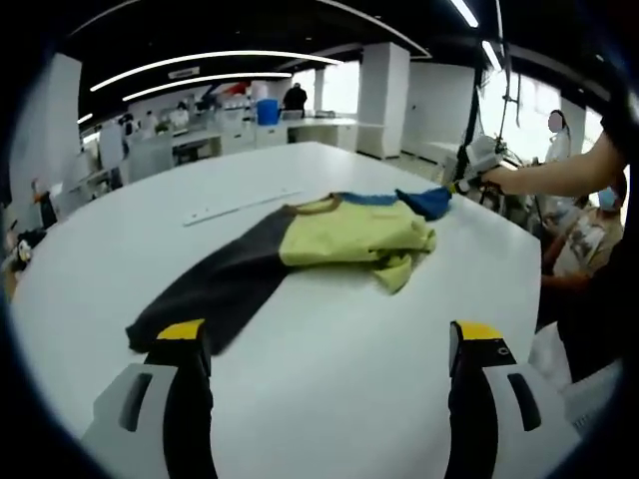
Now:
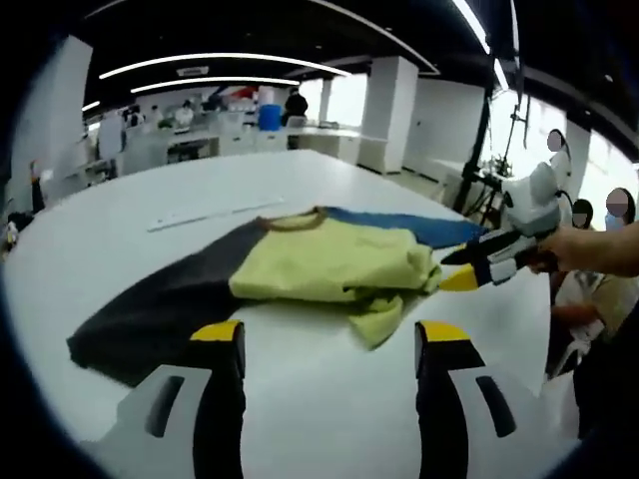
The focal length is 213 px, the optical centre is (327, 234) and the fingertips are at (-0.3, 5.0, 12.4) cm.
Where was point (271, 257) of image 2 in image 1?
[306, 234]
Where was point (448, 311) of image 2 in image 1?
[447, 267]
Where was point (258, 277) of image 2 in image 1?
[301, 249]
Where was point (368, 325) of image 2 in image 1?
[388, 276]
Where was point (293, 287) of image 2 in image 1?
[331, 253]
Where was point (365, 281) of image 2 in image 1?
[383, 245]
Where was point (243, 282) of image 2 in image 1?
[291, 253]
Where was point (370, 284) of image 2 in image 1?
[387, 247]
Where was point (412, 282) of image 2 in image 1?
[417, 243]
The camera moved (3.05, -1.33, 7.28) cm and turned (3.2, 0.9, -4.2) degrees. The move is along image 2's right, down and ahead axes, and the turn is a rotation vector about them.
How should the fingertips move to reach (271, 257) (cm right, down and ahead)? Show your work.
Match in image 1: (306, 234)
Lens distortion: small
Without the rotation = (306, 234) rotated by (-3.2, -0.9, 4.2) degrees = (302, 244)
Parallax in x = 302 − 271 = 31 px
Pixels from centre = 302 − 327 = -25 px
Depth = (focal length × move right − pixels from centre × move ahead) / parallax = (213 × 3.05 − (-25) × 7.28) / 31 = (649.65 − (-182)) / 31 = 831.65 / 31 = 26.8 cm
Right of the camera ≈ -7.3 cm
Down from the camera ≈ 3.1 cm
Offset = (right, down, depth) − fingertips = (-7.3, 3.1, 26.8) − (-0.3, 5.0, 12.4) = (-7.0, -1.9, 14.4) cm
Between the fingers? no
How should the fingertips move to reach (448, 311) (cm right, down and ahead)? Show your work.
Match in image 1: (447, 267)
Lens distortion: too large to triangulate
Depth ≈ 22.3 cm
Right of the camera ≈ 15.3 cm
Down from the camera ≈ 9.8 cm
Offset = (right, down, depth) − fingertips = (15.3, 9.8, 22.3) − (-0.3, 5.0, 12.4) = (15.6, 4.8, 9.9) cm
Between the fingers? no
